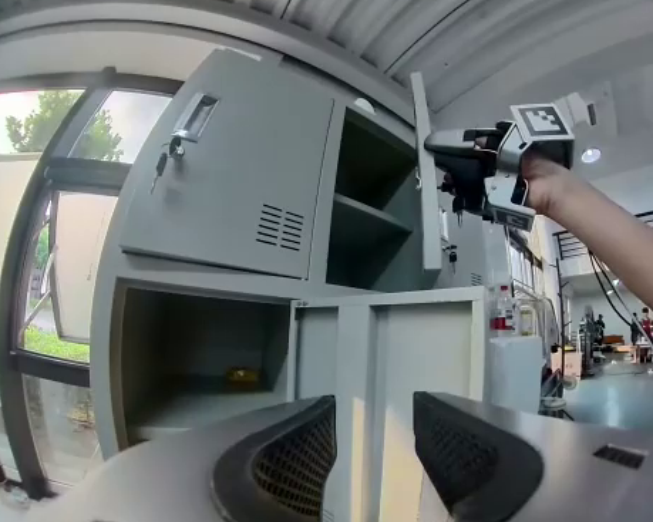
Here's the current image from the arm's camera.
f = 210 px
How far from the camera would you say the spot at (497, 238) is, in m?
0.873
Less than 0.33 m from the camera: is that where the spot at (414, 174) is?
No
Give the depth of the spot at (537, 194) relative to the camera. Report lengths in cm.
17.6
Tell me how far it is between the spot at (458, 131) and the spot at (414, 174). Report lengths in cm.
37.1
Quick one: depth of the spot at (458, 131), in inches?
9.4
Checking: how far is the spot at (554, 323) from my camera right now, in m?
1.553
